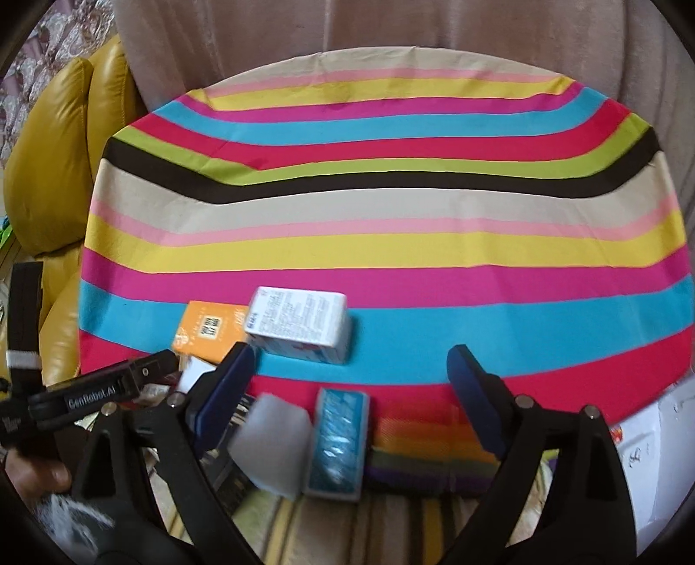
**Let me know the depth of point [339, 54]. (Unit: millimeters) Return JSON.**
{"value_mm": 393}

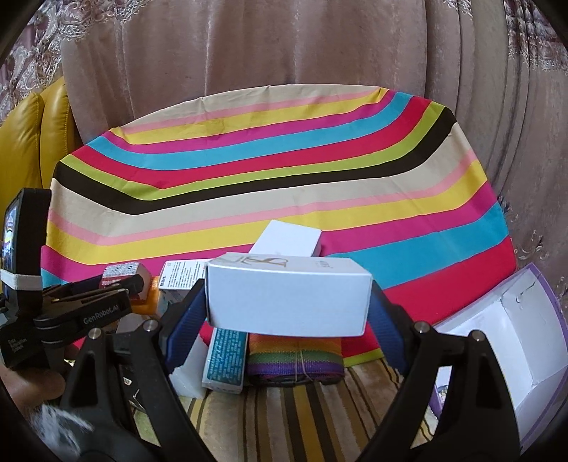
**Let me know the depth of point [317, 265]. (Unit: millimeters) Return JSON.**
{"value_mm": 116}

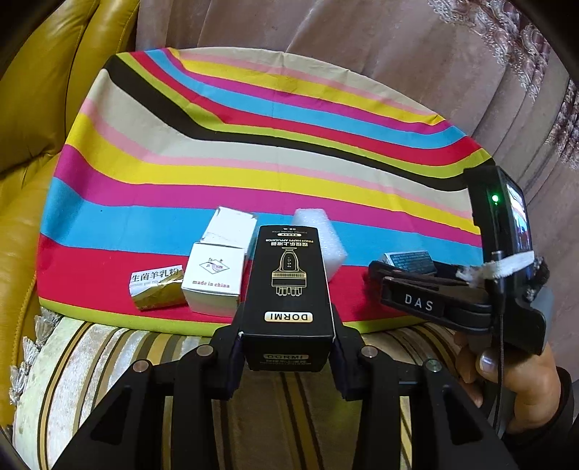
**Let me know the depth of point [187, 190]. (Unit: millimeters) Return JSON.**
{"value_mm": 244}

